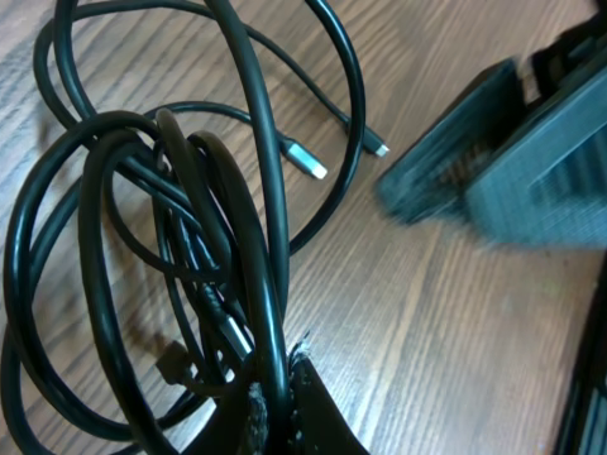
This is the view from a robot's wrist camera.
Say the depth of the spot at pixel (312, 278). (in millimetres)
around 251 millimetres
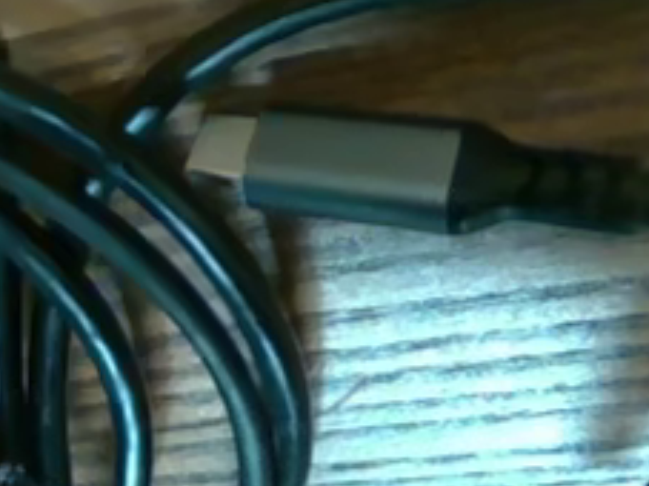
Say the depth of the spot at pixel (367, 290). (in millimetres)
around 104 millimetres
